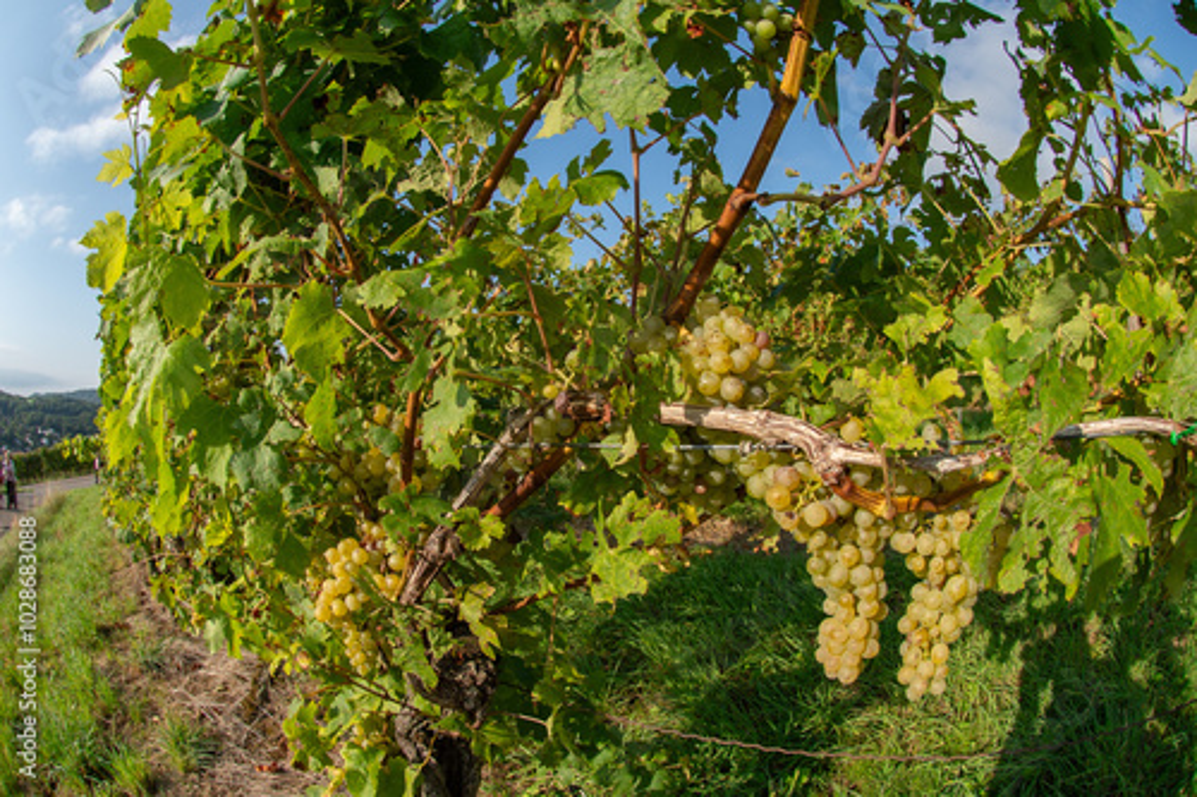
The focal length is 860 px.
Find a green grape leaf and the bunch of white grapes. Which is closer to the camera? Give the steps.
Green grape leaf: at (1114, 530), depth ≈ 72.4 cm
Bunch of white grapes: at (934, 599), depth ≈ 93.3 cm
Comparison: 72.4 < 93.3
Closer: green grape leaf
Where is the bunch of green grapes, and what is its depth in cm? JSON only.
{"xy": [846, 578], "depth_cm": 93.4}
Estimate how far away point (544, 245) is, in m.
0.821
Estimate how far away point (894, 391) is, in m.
0.750
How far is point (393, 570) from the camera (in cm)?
113.6
